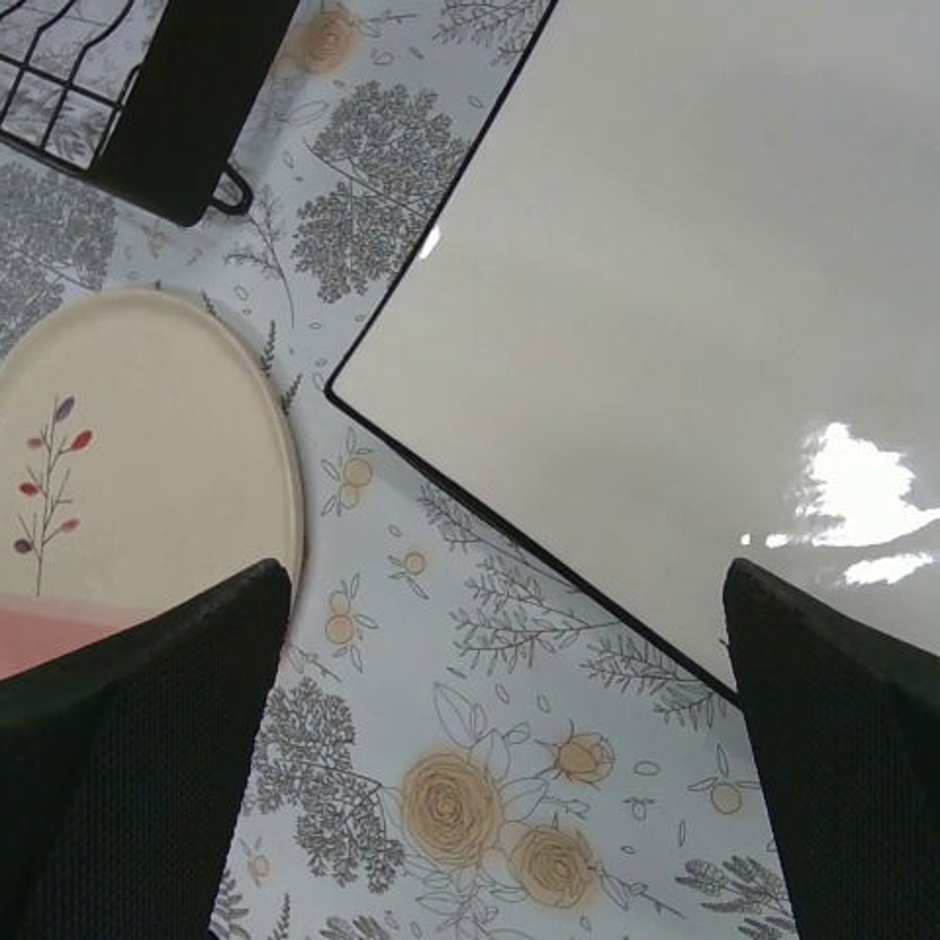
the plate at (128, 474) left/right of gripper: left
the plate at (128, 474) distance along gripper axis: 0.14m
